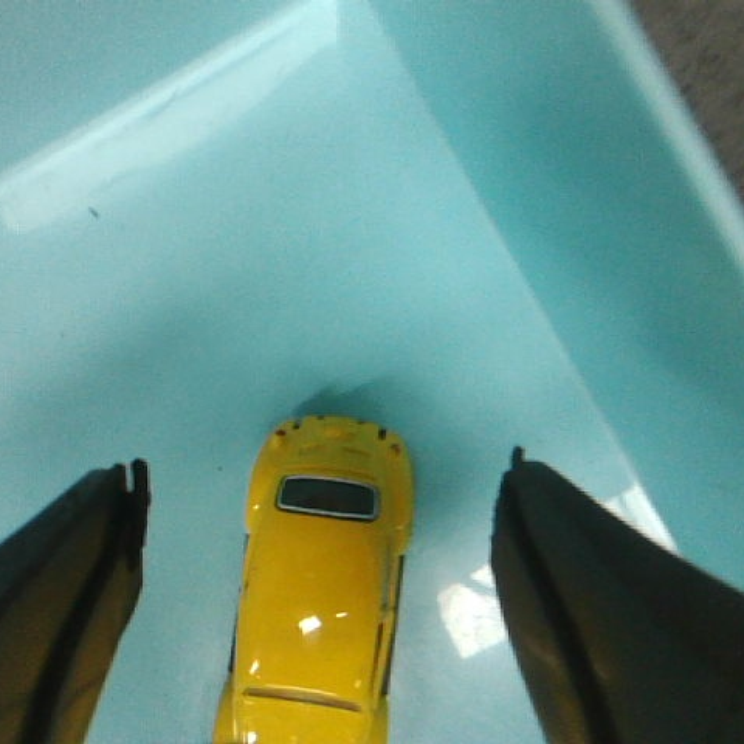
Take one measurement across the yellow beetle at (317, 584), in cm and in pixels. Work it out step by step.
Physical size ≈ 4.0 cm
Edge pixels: (243, 575), (398, 594)
Size in the image = √((398 − 243)² + (594 − 575)²) = 156 px
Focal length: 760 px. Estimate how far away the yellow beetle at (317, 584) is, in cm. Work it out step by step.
Depth = focal length × physical size / size in the image = 760 × 4.0 / 156 = 19.5 cm
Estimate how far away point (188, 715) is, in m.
0.226
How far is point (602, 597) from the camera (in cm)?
8.1
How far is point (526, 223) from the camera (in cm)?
21.4
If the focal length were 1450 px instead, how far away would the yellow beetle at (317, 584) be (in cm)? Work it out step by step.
Depth = focal length × physical size / size in the image = 1450 × 4.0 / 156 = 37.2 cm
